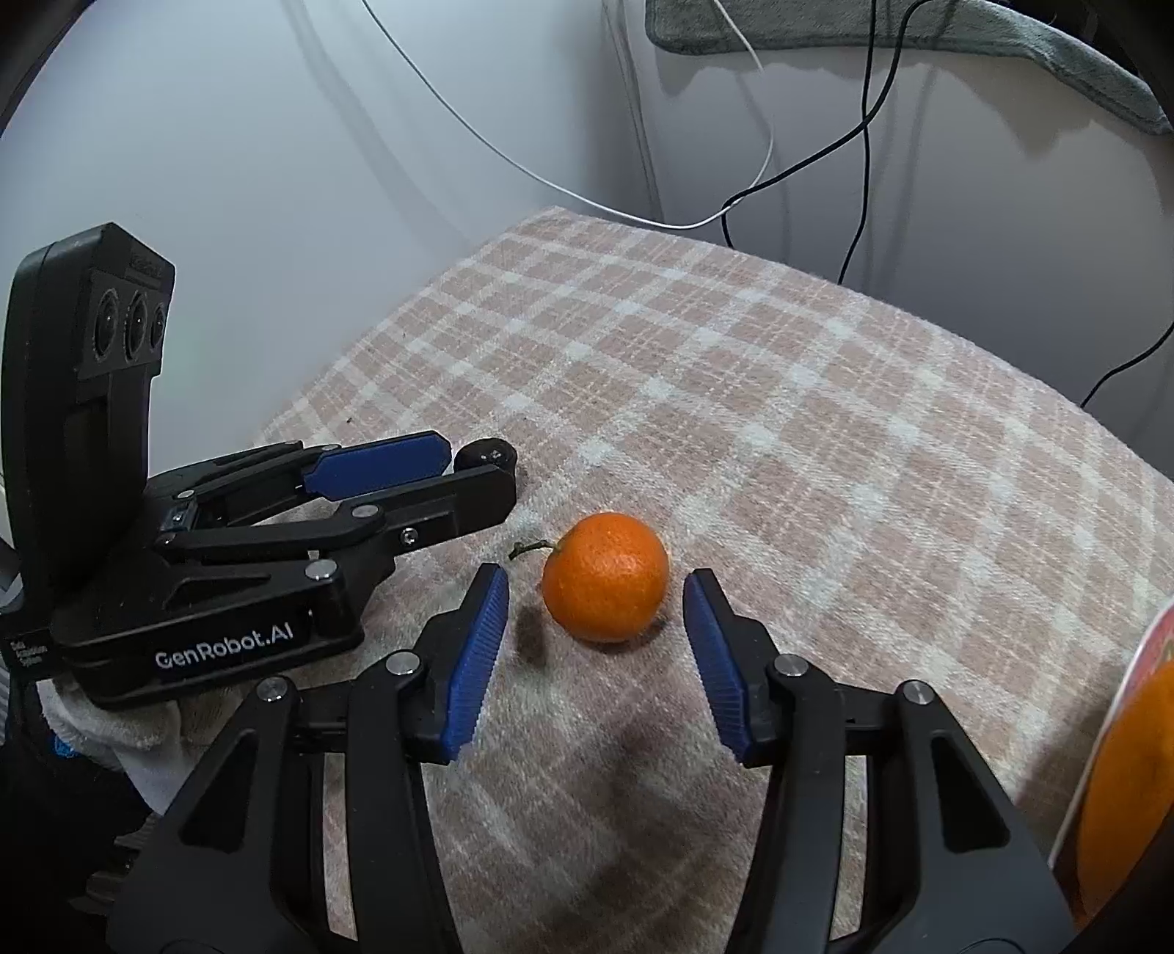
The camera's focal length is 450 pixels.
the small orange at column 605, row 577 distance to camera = 0.11 m
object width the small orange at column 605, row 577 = 0.03 m
